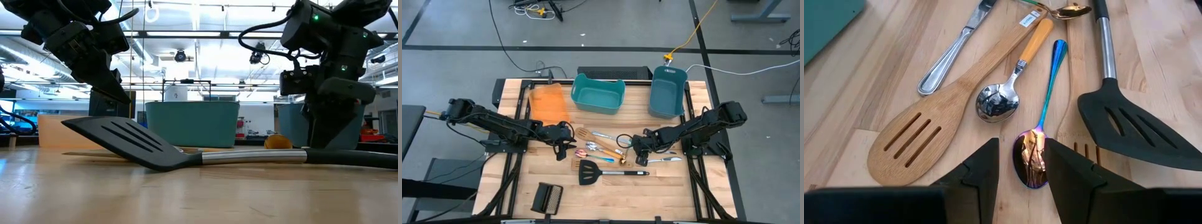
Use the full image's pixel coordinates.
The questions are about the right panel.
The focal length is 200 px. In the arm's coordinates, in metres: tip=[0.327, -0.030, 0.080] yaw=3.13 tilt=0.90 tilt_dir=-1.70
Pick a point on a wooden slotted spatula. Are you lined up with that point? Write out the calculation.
Wooden slotted spatula: pixel (928, 131)
Where the gripper would land if lowered vertically: (1003, 182)
Error right in the image ≈ -0.070 m
Error up in the image ≈ 0.041 m
Image right, in the arm's axes = (cos(yaw), sin(yaw)) = (cos(3.13), sin(3.13)) = (-1.000, 0.012)
Image up, in the arm's axes = (-sin(yaw), cos(yaw)) = (-0.012, -1.000)
Move = error right × image right + error up × image up = -0.070 × (-1.000, 0.012) + 0.041 × (-0.012, -1.000) = (0.070, -0.042) m
New position = tip + move = (0.327, -0.030) + (0.070, -0.042) = (0.397, -0.072) m
Length of the move = √(0.070² + (-0.042)²) = 0.082 m
Lined up (within 0.02 m)? 0.082 ≥ 0.02, so no
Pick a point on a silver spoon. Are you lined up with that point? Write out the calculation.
Silver spoon: pixel (1000, 102)
Where the gripper would land if lowered vertically: (1003, 182)
Error right in the image ≈ -0.006 m
Error up in the image ≈ 0.069 m
Image right, in the arm's axes = (cos(yaw), sin(yaw)) = (cos(3.13), sin(3.13)) = (-1.000, 0.012)
Image up, in the arm's axes = (-sin(yaw), cos(yaw)) = (-0.012, -1.000)
Move = error right × image right + error up × image up = -0.006 × (-1.000, 0.012) + 0.069 × (-0.012, -1.000) = (0.005, -0.069) m
New position = tip + move = (0.327, -0.030) + (0.005, -0.069) = (0.332, -0.099) m
Length of the move = √(0.005² + (-0.069)²) = 0.069 m
Lined up (within 0.02 m)? 0.069 ≥ 0.02, so no
